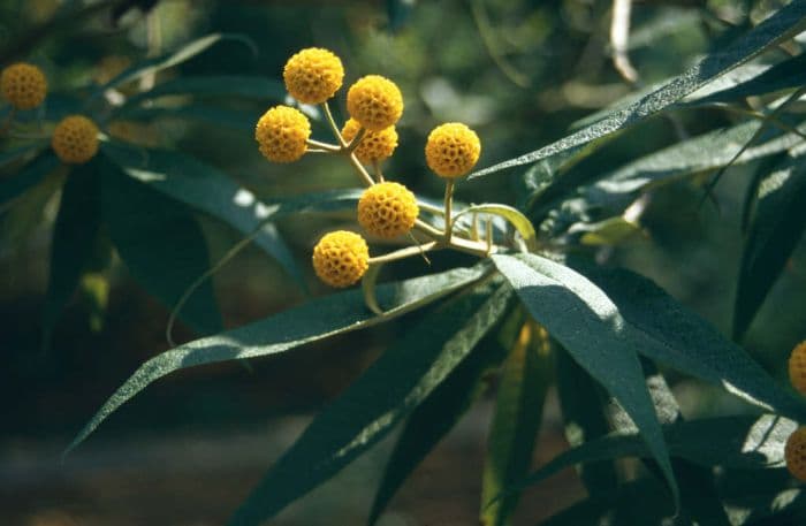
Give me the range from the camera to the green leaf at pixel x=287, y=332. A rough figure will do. 53 centimeters
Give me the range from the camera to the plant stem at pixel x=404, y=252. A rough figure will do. 52 centimeters
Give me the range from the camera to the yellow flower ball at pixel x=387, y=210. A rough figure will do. 50 centimeters
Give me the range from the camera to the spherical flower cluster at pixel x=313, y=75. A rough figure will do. 52 centimeters
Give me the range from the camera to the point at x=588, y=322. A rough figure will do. 48 centimeters
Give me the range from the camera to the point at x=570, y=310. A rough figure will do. 48 centimeters
